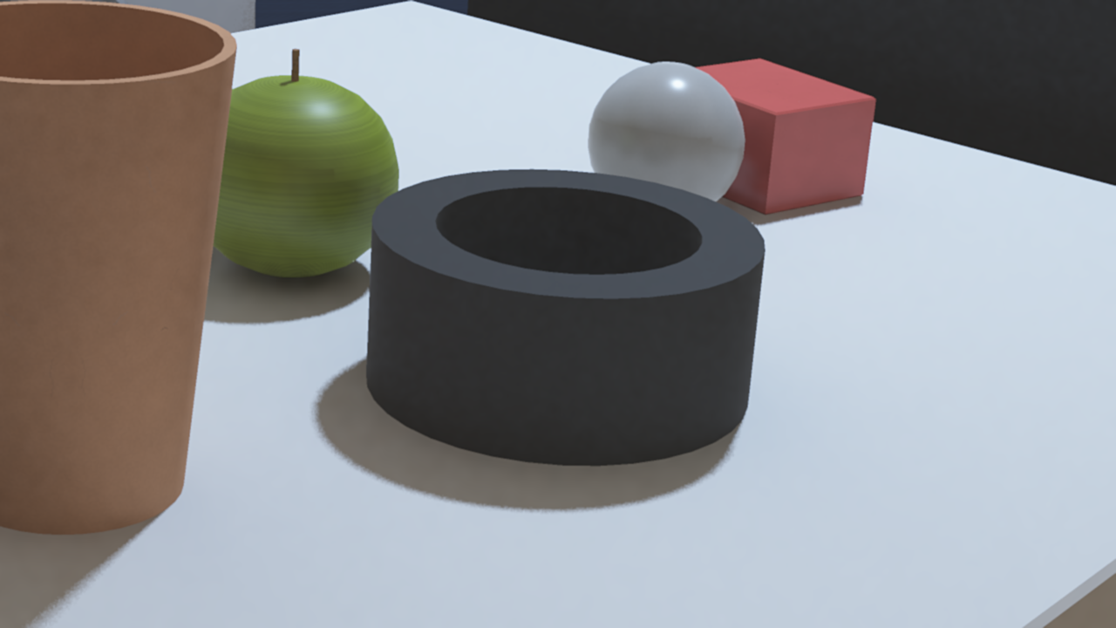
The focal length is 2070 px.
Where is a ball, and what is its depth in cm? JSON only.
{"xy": [668, 130], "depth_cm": 72.0}
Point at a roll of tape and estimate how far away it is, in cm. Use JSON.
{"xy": [562, 333], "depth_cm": 53.9}
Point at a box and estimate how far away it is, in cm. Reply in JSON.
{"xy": [796, 137], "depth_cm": 76.4}
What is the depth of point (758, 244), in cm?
58.6
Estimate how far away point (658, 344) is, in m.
0.547
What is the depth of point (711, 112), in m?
0.725
